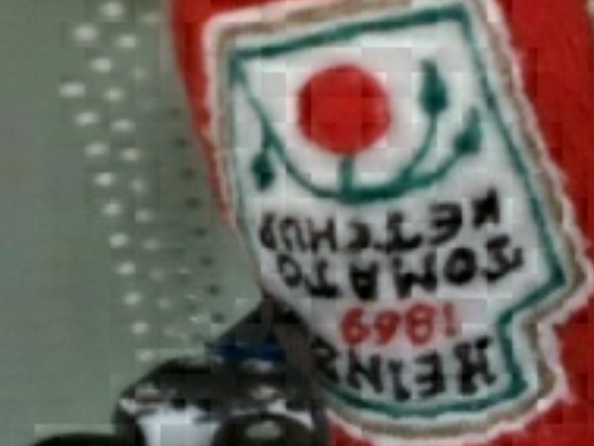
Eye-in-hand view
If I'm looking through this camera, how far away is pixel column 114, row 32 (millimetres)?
217 mm
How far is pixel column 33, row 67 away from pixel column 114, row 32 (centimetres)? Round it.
2 cm
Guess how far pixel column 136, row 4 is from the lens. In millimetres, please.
218 mm
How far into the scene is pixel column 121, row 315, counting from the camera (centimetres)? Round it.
23 cm
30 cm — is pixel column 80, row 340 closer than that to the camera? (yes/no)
yes
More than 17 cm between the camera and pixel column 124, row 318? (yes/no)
yes
